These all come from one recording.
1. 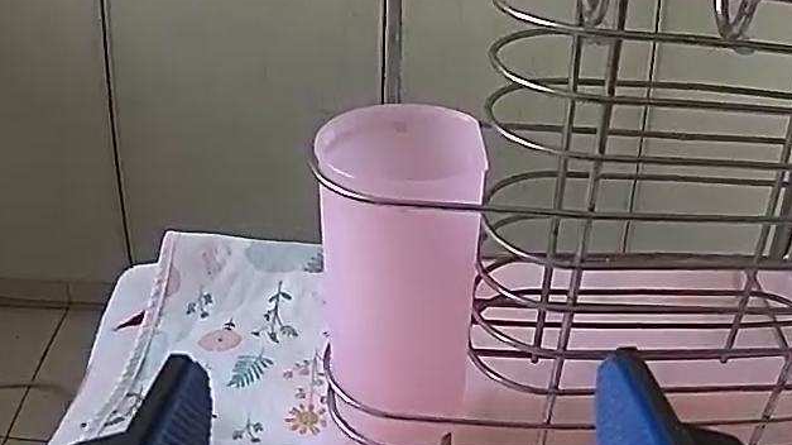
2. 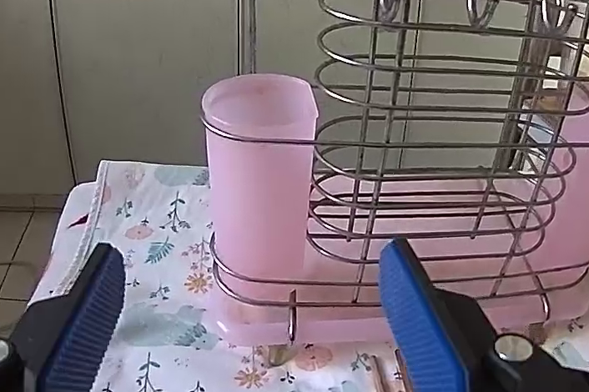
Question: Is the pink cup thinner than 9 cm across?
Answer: Yes

